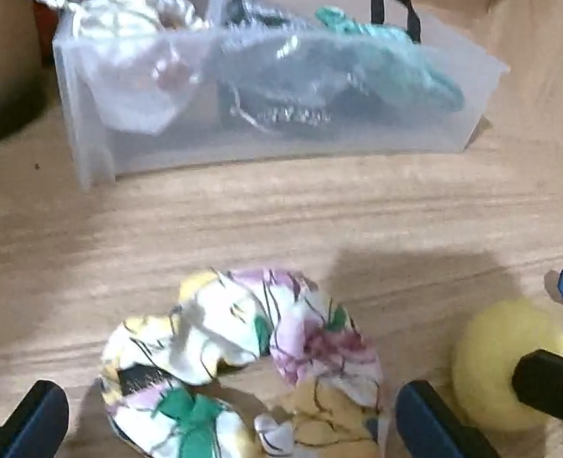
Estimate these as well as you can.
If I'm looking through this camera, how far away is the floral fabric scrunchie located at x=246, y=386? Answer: around 124 mm
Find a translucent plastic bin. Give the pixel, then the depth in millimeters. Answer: x=266, y=122, 195 mm
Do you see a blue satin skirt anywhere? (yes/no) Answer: no
